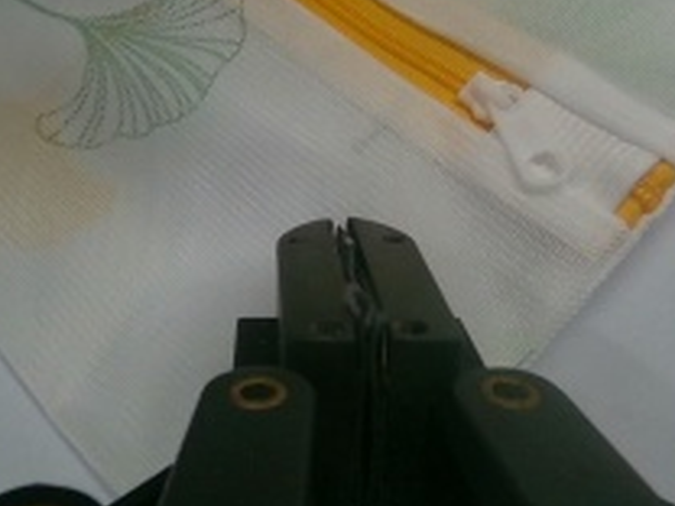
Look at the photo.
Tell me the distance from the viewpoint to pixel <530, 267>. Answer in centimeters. 11.4 cm
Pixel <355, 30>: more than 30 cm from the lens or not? nope
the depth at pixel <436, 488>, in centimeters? 6.8 cm
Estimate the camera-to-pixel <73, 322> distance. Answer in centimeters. 12.0 cm
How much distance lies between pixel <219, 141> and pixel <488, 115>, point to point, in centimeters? 4.8 cm
